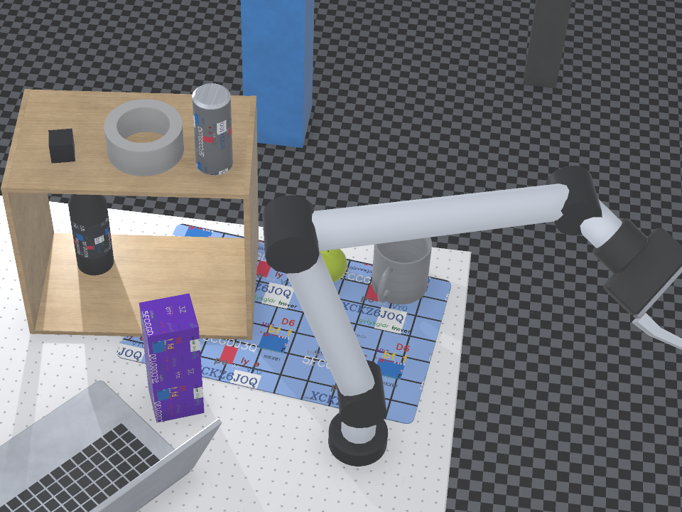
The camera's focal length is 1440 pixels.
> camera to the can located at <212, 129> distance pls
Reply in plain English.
Looks like 1.99 m.
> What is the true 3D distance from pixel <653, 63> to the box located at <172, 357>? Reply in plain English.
Just about 2.32 m.
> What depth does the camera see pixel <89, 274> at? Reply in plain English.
It's about 2.35 m away.
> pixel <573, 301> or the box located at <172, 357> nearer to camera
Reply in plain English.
Going with the box located at <172, 357>.
